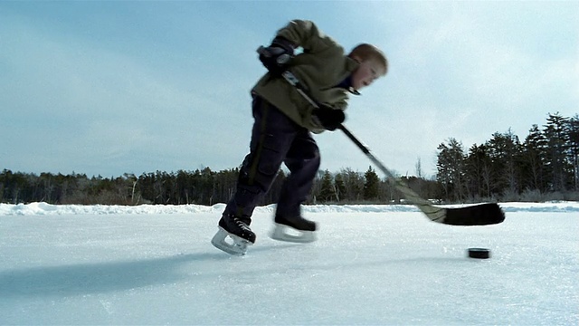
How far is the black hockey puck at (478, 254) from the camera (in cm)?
143.0
